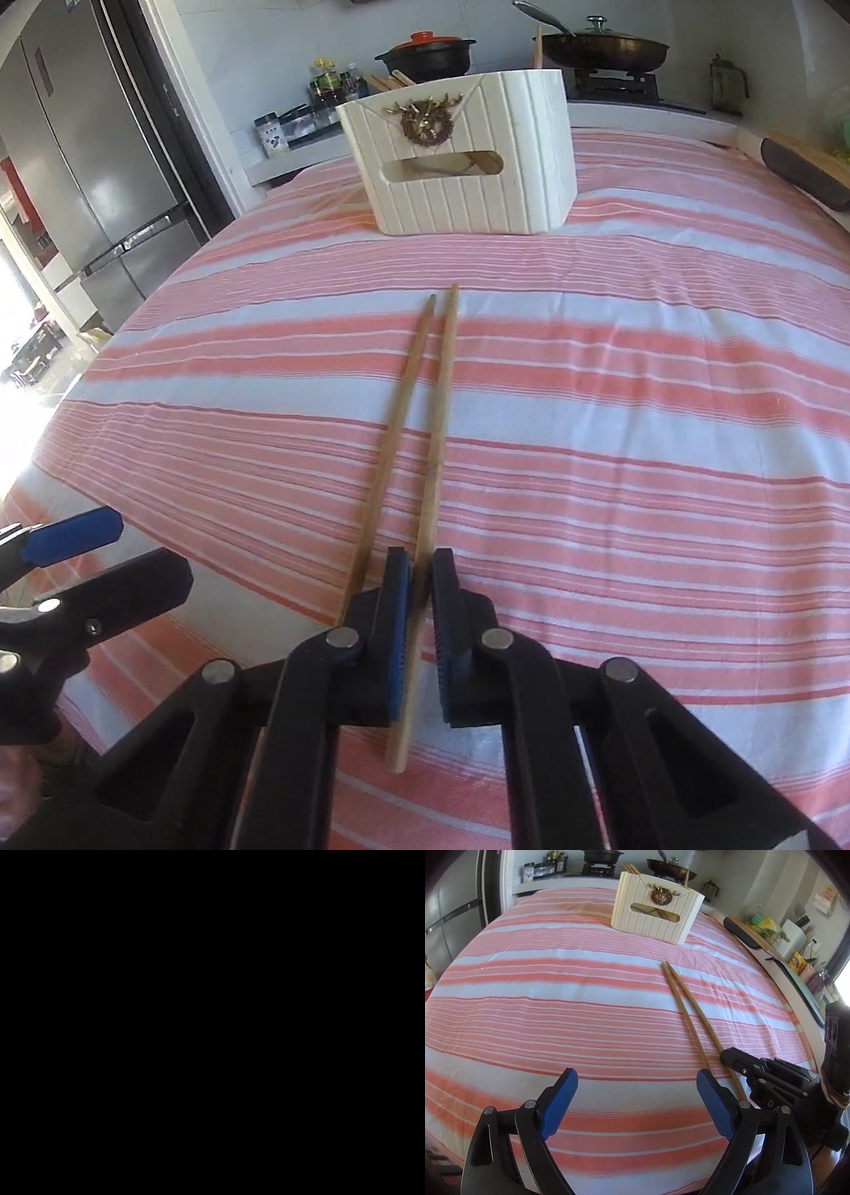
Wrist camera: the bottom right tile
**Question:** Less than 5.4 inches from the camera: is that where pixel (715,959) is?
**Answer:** Nope.

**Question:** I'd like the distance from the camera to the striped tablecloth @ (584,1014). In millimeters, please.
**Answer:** 162 millimeters.

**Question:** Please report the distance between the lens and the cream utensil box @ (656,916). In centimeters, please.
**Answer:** 25.8 centimeters.

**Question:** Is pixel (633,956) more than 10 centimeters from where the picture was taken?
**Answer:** Yep.

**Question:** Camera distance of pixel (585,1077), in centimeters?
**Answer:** 12.7 centimeters.

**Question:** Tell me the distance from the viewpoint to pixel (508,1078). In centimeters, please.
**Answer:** 10.5 centimeters.

